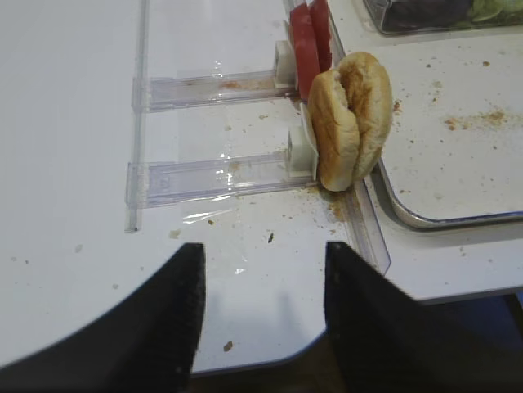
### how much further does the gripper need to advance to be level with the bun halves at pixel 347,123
Close to 0.149 meters.

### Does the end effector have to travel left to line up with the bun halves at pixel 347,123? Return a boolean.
false

